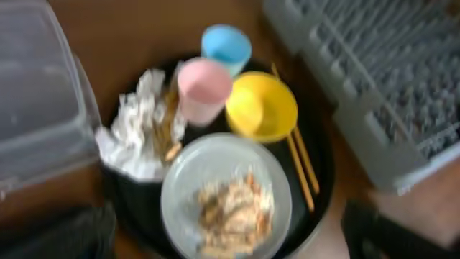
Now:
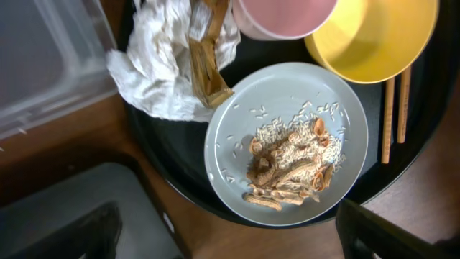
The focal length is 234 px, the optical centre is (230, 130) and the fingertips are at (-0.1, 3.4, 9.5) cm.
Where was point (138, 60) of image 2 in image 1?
[117, 131]
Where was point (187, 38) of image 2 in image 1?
[152, 120]
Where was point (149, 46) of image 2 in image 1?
[127, 122]
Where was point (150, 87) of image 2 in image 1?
[123, 150]
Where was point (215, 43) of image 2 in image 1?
[170, 125]
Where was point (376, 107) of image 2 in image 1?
[290, 168]
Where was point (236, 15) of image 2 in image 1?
[183, 110]
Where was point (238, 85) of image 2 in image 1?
[186, 151]
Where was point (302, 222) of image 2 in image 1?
out of view
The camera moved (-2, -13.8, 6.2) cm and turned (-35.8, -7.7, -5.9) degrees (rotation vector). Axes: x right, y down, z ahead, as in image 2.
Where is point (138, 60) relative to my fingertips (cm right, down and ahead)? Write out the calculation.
In image 1: (117, 131)
Lens distortion: small
Without the rotation = (117, 131) rotated by (35.8, 7.7, 5.9) degrees = (142, -45)
Parallax in y = -45 - 60 = -105 px
Pixels from centre = -45 - 130 = -175 px
Depth = (focal length * move down - pixels from centre * move ahead) / parallax = (234 * (-13.8) - (-175) * 6.2) / (-105) = (-3229.2 - (-1085)) / (-105) = -2144.2 / (-105) = 20.4 cm
Right of the camera ≈ -8.2 cm
Down from the camera ≈ -6.2 cm
Offset = (right, down, depth) - fingertips = (-8.2, -6.2, 20.4) - (-0.1, 3.4, 9.5) = (-8.1, -9.6, 10.9) cm
Between the fingers? no
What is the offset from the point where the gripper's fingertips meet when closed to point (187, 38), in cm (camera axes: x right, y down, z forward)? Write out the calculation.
In image 1: (152, 120)
Lens distortion: small
Without the rotation = (152, 120) rotated by (35.8, 7.7, 5.9) degrees = (181, -60)
Parallax in y = -60 - 38 = -98 px
Pixels from centre = -60 - 130 = -190 px
Depth = (focal length * move down - pixels from centre * move ahead) / parallax = (234 * (-13.8) - (-190) * 6.2) / (-98) = (-3229.2 - (-1178)) / (-98) = -2051.2 / (-98) = 20.9 cm
Right of the camera = (x - centre x) * depth / focal length = (187 - 230) * 20.9 / 234 = -3.8 cm
Down from the camera = (y - centre y) * depth / focal length = (38 - 130) * 20.9 / 234 = -8.2 cm
Offset = (right, down, depth) - fingertips = (-3.8, -8.2, 20.9) - (-0.1, 3.4, 9.5) = (-3.7, -11.6, 11.4) cm
Between the fingers? no
